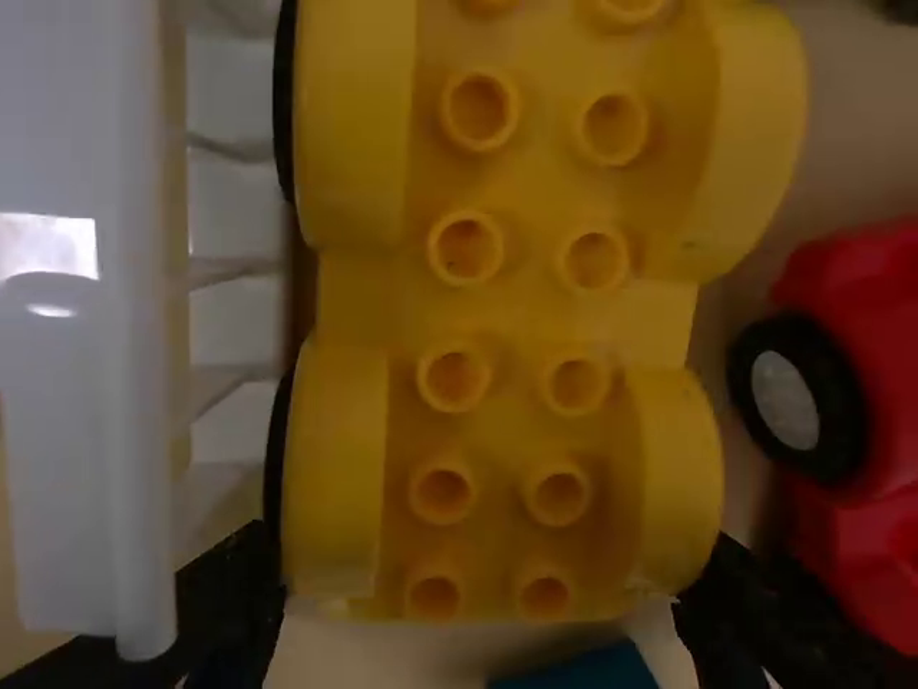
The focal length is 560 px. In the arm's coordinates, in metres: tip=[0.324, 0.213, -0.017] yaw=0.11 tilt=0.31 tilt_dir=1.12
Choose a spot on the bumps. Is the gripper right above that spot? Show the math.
Bumps: pixel (468, 246)
Where the gripper would land: (474, 553)
Offset right in the image ≈ -0.003 m
Offset up in the image ≈ 0.052 m
Image right, in the arm's axes = (cos(yaw), sin(yaw)) = (cos(0.11), sin(0.11)) = (0.994, 0.110)
Image up, in the arm's axes = (-sin(yaw), cos(yaw)) = (-0.110, 0.994)
Move = offset right · image right + offset up · image up = -0.003 · (0.994, 0.110) + 0.052 · (-0.110, 0.994) = (-0.009, 0.051) m
Goal = tip + move = (0.324, 0.213) + (-0.009, 0.051) = (0.315, 0.264) m
Distance to move = √((-0.009)² + 0.051²) = 0.052 m
Lined up (within 0.02 m)? 0.052 ≥ 0.02, so no
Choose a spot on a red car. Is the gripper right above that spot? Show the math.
Red car: pixel (890, 359)
Where the gripper would land: (474, 553)
Offset right in the image ≈ 0.055 m
Offset up in the image ≈ 0.036 m
Image right, in the arm's axes = (cos(yaw), sin(yaw)) = (cos(0.11), sin(0.11)) = (0.994, 0.110)
Image up, in the arm's axes = (-sin(yaw), cos(yaw)) = (-0.110, 0.994)
Move = offset right · image right + offset up · image up = 0.055 · (0.994, 0.110) + 0.036 · (-0.110, 0.994) = (0.051, 0.042) m
Goal = tip + move = (0.324, 0.213) + (0.051, 0.042) = (0.375, 0.255) m
Distance to move = √(0.051² + 0.042²) = 0.066 m
Lined up (within 0.02 m)? 0.066 ≥ 0.02, so no
